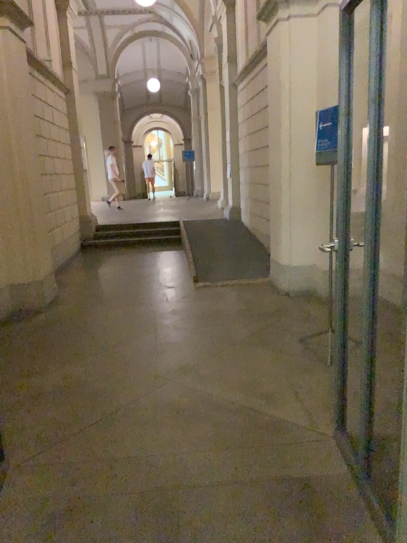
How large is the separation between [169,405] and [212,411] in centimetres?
28

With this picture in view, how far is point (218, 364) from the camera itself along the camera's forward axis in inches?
132

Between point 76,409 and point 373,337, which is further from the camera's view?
point 76,409

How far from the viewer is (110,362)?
3461 millimetres

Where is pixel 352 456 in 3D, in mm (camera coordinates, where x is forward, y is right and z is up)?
(2193, 716, -903)

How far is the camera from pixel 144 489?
2.06 m

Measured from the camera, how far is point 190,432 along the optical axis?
2.49 m

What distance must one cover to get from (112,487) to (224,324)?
7.44ft

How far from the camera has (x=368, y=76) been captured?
1673 millimetres

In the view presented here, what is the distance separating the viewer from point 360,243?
5.90 ft

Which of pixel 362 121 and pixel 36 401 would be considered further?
pixel 36 401

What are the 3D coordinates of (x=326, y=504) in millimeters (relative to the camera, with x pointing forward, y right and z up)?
(1924, 520, -1000)

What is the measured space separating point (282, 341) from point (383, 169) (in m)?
2.30

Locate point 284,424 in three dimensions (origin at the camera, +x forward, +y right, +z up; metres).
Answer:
(2.54, 0.45, -0.87)

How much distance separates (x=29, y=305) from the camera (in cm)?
497

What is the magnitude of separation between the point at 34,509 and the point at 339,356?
5.18ft

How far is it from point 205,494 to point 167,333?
2.11 metres

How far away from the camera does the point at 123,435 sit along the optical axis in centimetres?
250

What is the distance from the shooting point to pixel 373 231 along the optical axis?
175cm

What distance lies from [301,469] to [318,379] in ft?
3.15
